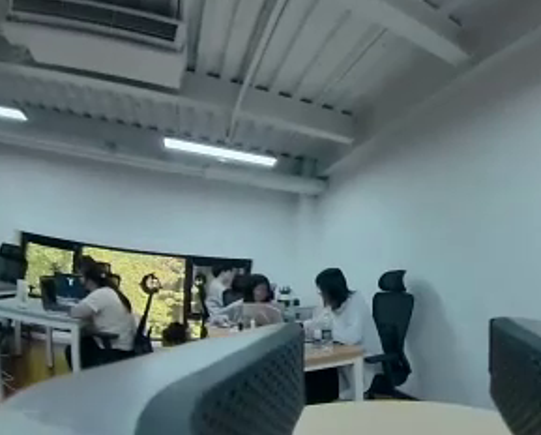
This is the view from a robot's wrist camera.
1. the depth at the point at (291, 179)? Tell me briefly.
4.04 m.
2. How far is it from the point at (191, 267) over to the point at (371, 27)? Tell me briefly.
Around 3.85 m.
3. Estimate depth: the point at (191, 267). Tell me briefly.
Somewhere near 4.40 m.
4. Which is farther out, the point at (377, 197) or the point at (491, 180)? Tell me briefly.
The point at (377, 197) is further.
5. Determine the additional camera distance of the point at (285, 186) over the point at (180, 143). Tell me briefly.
1.12 m more distance.
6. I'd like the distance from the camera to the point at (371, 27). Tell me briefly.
It's 1.74 m away.
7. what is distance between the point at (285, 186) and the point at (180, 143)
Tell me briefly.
Approximately 1.60 m.
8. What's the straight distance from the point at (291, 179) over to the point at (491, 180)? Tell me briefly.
It comes to 2.89 m.
